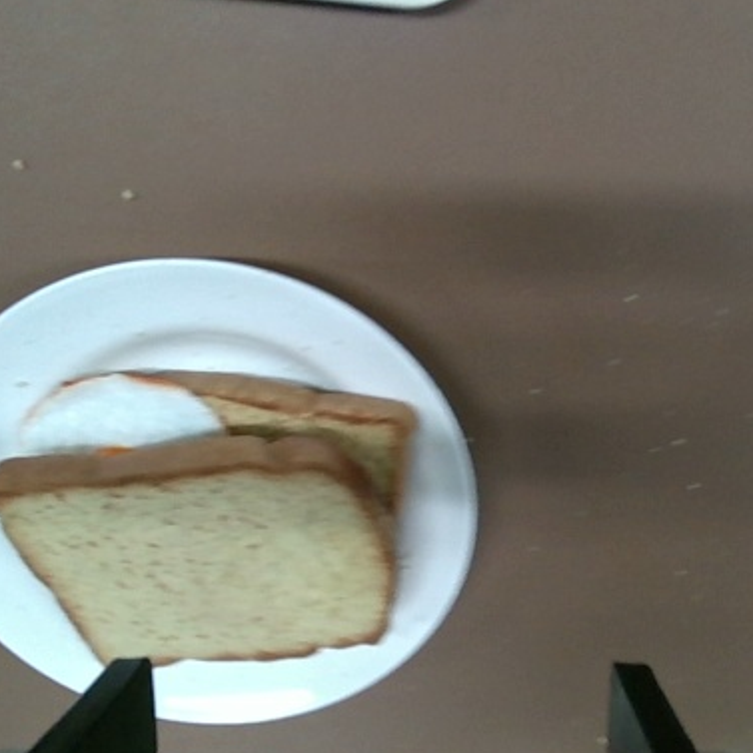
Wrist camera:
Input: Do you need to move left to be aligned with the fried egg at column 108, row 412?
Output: Yes
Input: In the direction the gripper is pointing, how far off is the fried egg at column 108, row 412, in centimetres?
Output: 15.0 centimetres
